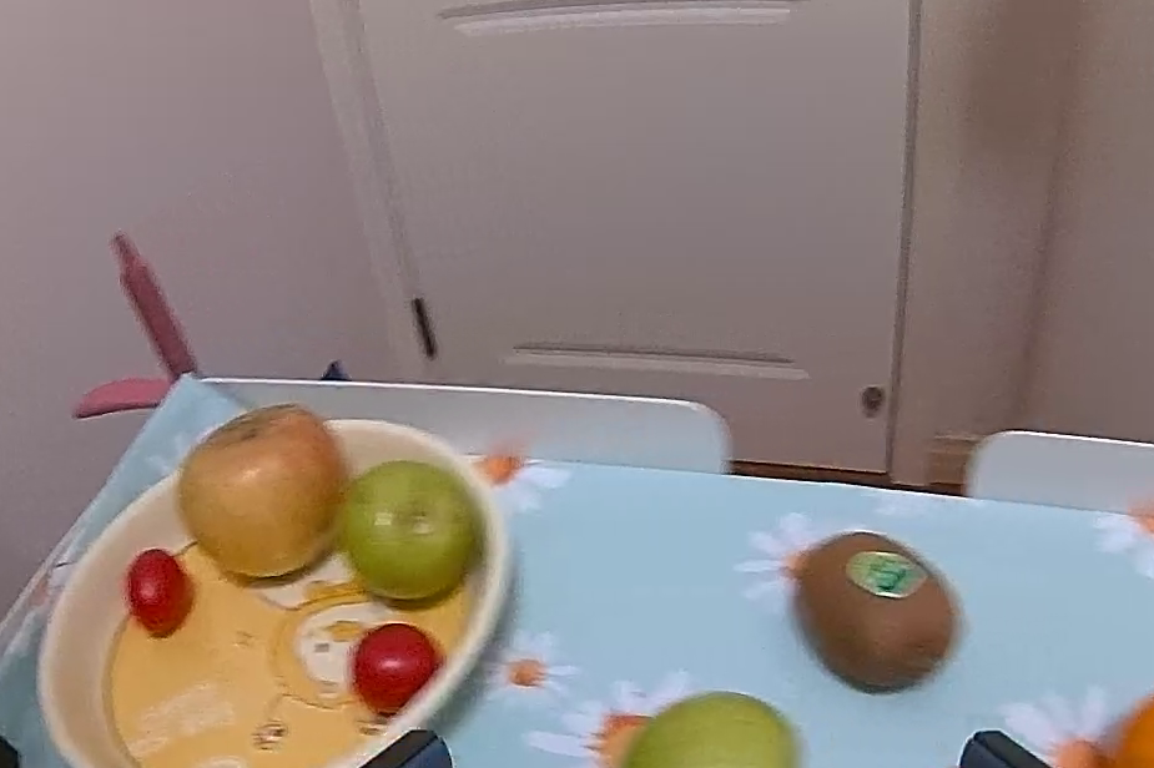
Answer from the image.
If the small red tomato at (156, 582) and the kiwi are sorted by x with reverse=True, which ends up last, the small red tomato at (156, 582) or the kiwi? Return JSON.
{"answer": "the small red tomato"}
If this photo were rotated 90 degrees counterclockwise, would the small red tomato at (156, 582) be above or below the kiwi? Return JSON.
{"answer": "below"}
